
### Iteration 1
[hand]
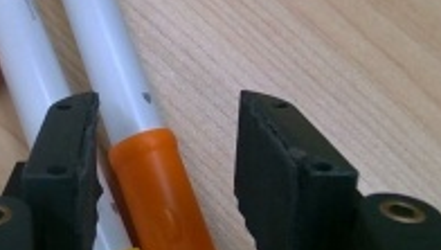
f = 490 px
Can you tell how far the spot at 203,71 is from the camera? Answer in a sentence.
The depth at the spot at 203,71 is 5.6in.

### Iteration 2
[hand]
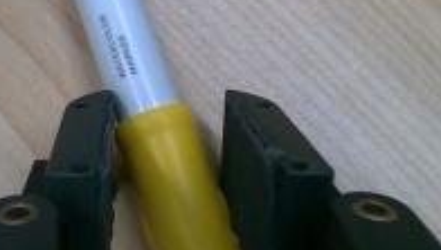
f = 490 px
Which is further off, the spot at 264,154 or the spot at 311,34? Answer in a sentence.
Given the spot at 264,154 and the spot at 311,34, the farther one from the lens is the spot at 311,34.

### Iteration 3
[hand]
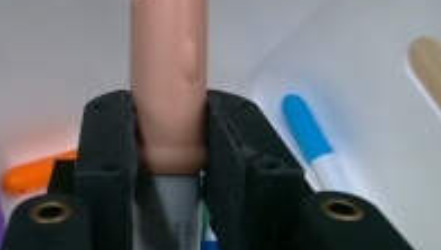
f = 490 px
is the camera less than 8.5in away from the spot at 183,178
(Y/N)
Y
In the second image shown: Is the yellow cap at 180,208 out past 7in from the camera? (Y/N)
N

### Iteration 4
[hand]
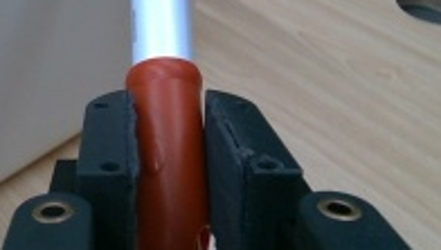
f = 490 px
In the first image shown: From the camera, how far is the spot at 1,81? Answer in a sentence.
The spot at 1,81 has a depth from the camera of 5.0in.
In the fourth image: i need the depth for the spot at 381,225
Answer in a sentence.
The picture puts the spot at 381,225 at a depth of 2.7in.
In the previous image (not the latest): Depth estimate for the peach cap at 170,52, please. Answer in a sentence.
The peach cap at 170,52 appears at a camera distance of 4.0in.
